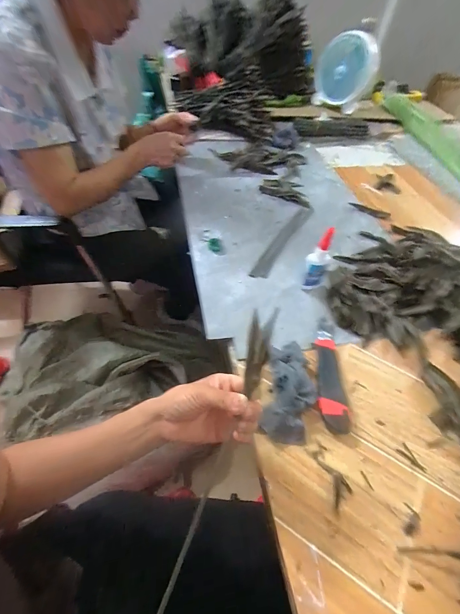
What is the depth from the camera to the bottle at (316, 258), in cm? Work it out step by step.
Edges: (327, 229), (317, 286)
Real span across the view ≈ 10.4 cm
Span in the image = √((327 - 317)² + (286 - 229)²) = 58 px
Focal length ≈ 290 px
Distance from the camera = focal length · real span / span in the image = 290 · 10.4 / 58 = 52.0 cm
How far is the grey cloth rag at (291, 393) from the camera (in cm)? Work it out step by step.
Edges: (295, 342), (279, 443)
Real span across the view ≈ 14.8 cm
Span in the image = √((295 - 279)² + (443 - 342)²) = 102 px
Distance from the camera = focal length · real span / span in the image = 290 · 14.8 / 102 = 42.1 cm
